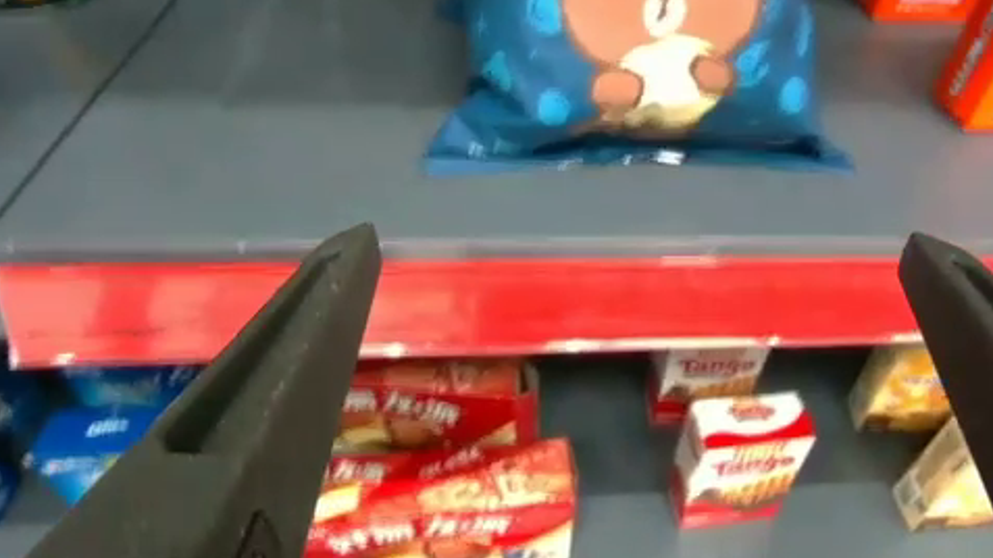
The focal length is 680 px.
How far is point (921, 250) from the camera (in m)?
0.115
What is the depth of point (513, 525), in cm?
57.0
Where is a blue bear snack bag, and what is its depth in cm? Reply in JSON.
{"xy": [638, 3], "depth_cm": 30.6}
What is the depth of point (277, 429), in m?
0.082
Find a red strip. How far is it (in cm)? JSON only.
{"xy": [92, 313], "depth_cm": 27.2}
